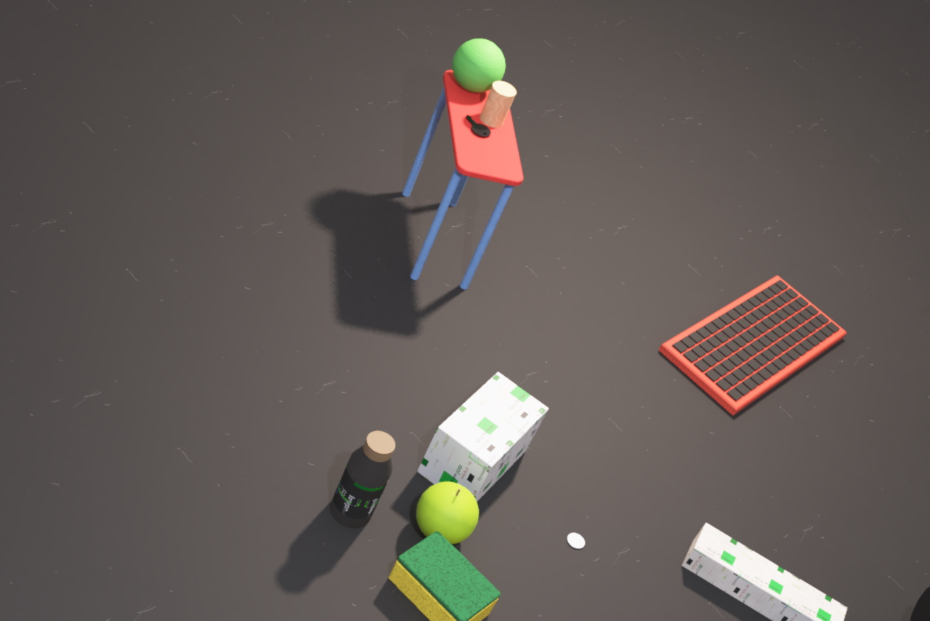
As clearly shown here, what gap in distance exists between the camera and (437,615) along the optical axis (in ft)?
4.643

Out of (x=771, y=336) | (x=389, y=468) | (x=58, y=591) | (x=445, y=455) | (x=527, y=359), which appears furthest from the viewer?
(x=771, y=336)

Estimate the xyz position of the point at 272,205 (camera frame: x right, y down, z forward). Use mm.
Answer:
(-247, -134, 1817)

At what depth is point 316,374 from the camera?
5.328ft

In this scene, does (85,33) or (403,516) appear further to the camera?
(85,33)

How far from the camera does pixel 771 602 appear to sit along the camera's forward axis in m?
1.570

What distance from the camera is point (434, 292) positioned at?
1799 millimetres

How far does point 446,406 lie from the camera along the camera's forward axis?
1.657 m

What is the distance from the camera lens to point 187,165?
1.818 meters

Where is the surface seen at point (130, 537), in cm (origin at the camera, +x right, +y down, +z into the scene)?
(-32.5, 22.1, 138.0)

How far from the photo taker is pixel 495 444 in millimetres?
1529

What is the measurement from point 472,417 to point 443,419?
99mm

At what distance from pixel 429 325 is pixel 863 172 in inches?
39.32

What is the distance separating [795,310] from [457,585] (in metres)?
0.803

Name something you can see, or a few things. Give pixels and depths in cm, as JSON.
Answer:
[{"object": "key", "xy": [479, 129], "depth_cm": 173.7}, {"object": "bottle", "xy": [363, 481], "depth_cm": 143.2}]

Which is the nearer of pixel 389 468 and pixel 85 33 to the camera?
pixel 389 468

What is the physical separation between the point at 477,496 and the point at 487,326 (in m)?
0.302

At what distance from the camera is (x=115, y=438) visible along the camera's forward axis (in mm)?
1461
